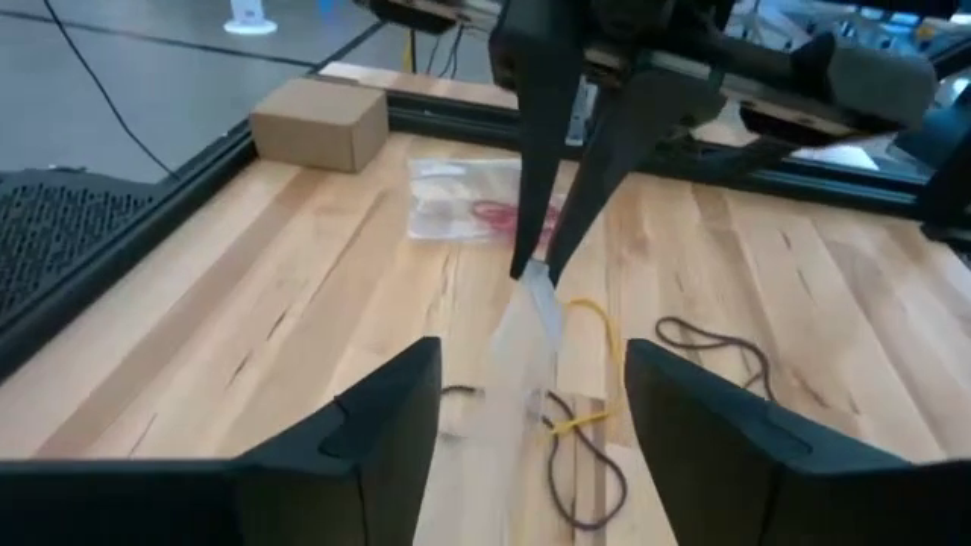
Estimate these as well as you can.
- the small brown cardboard box at pixel (319, 122) physical width: 13.7 cm.
- camera depth of the small brown cardboard box at pixel (319, 122): 47.1 cm.
